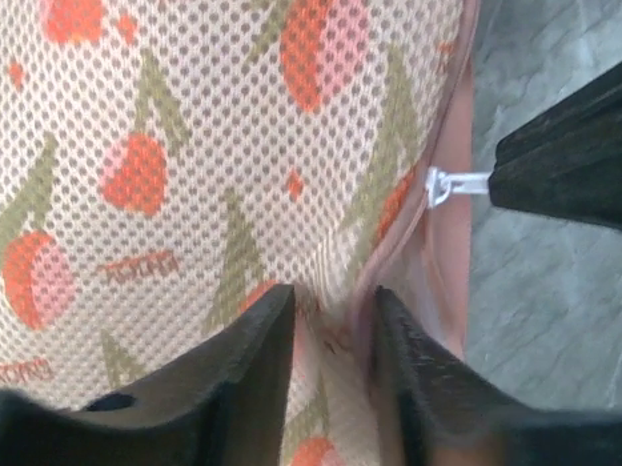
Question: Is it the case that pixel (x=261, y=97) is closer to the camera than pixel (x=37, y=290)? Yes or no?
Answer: yes

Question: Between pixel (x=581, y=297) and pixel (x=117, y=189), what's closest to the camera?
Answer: pixel (x=117, y=189)

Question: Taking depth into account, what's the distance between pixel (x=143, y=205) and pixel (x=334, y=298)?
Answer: around 55 millimetres

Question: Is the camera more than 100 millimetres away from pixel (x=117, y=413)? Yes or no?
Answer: no

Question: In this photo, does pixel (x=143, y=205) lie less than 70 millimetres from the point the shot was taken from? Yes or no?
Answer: no

